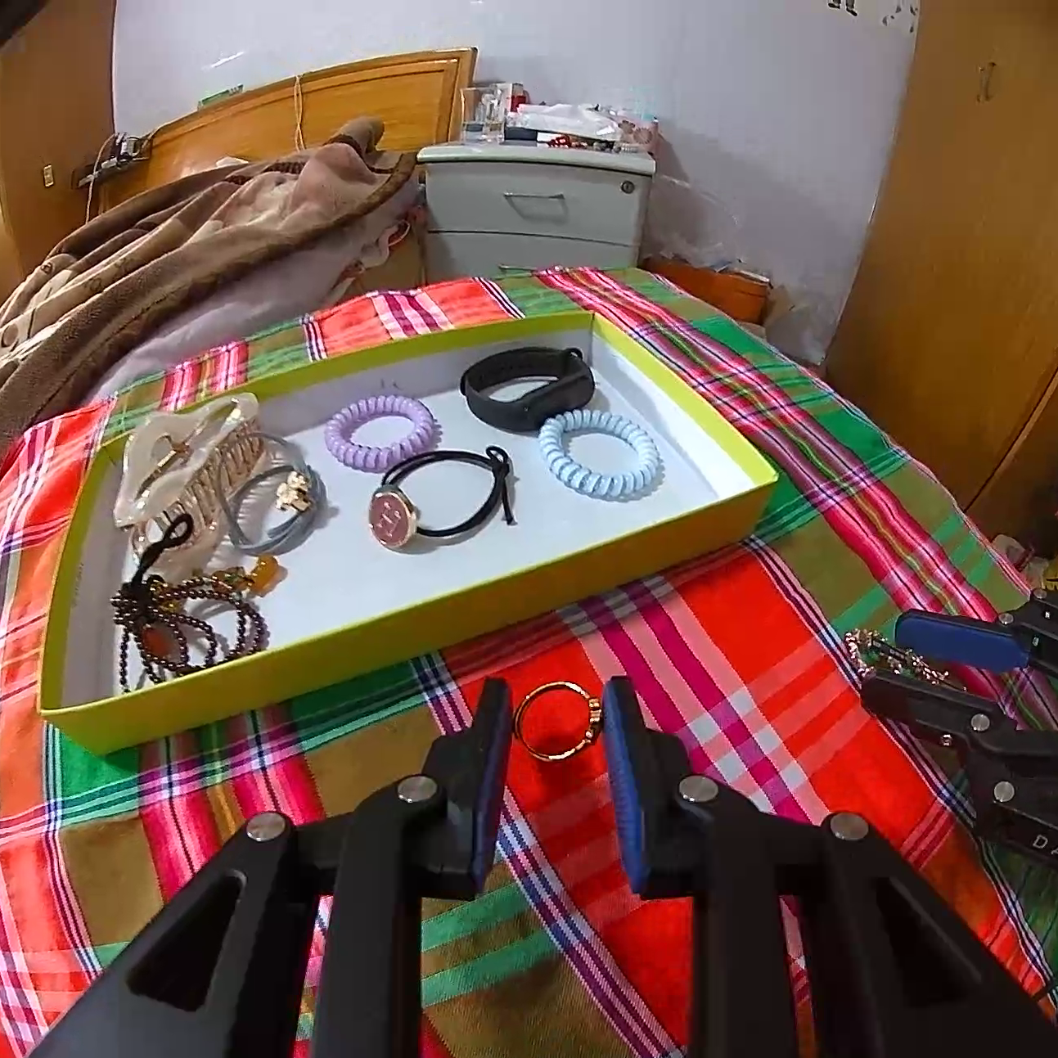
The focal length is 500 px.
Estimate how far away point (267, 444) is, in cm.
21.3
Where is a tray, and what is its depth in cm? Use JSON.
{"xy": [355, 633], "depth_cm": 12.7}
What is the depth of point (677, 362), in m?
0.286
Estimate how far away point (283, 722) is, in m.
0.136
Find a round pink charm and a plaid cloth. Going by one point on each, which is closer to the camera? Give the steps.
Round pink charm: pixel (391, 519), depth ≈ 17.4 cm
Plaid cloth: pixel (855, 500), depth ≈ 22.4 cm
Comparison: 17.4 < 22.4
Closer: round pink charm
